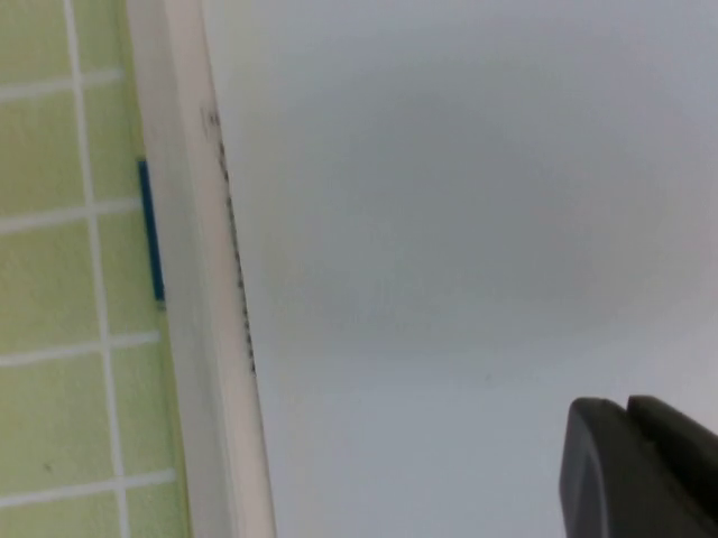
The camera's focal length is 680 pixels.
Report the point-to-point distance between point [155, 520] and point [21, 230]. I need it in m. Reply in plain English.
The real-world distance between point [155, 520] and point [21, 230] is approximately 0.118 metres.
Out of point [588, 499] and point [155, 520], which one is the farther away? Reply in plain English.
Between point [588, 499] and point [155, 520], the more distant from the lens is point [155, 520].
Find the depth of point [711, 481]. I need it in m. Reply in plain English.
In camera coordinates, point [711, 481] has a depth of 0.085 metres.
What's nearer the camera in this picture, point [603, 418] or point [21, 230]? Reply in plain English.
Of point [603, 418] and point [21, 230], the one in front from the camera's view is point [603, 418].
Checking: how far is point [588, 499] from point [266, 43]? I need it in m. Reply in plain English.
Measured point to point, point [588, 499] and point [266, 43] are 0.184 metres apart.
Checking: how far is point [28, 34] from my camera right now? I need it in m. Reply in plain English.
Seen from the camera, point [28, 34] lies at a depth of 0.268 metres.
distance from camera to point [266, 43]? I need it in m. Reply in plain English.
The range from the camera to point [266, 43] is 0.230 metres.
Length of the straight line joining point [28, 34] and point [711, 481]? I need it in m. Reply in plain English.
Point [28, 34] and point [711, 481] are 0.280 metres apart.
